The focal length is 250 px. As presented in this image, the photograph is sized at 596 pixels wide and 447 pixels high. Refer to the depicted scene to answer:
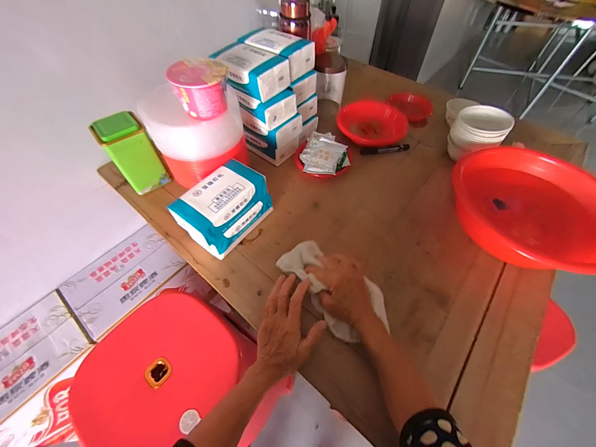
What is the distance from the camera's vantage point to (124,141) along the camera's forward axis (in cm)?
50.8

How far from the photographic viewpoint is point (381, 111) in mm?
716

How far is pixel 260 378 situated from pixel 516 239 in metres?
0.545

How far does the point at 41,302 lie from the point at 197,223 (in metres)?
0.673

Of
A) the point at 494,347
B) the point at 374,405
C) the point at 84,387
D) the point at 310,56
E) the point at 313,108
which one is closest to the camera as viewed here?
the point at 374,405

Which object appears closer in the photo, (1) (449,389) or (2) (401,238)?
(1) (449,389)

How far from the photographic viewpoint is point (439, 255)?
19.79 inches

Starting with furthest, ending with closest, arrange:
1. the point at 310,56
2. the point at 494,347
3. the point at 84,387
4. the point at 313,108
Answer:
1. the point at 313,108
2. the point at 310,56
3. the point at 84,387
4. the point at 494,347

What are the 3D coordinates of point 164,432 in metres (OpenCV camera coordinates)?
(-0.236, 0.368, 0.447)

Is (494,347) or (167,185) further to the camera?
(167,185)

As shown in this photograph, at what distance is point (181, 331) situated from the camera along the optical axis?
517 mm

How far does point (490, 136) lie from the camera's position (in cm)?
59.2

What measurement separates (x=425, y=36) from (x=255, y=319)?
2.492 m

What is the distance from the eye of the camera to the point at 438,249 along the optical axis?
51.0cm

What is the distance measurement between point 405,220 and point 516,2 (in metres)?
2.320

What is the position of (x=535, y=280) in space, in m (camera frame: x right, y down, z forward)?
(0.439, 0.106, 0.470)

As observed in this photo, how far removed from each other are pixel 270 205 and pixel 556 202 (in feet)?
1.973

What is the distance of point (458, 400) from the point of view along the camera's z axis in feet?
1.215

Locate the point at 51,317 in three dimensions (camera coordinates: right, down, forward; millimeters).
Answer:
(-678, 260, 699)

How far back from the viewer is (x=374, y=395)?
0.359 meters

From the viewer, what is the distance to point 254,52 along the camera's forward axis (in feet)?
1.730

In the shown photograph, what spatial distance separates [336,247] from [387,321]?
16.0 centimetres

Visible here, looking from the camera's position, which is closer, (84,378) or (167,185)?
(84,378)
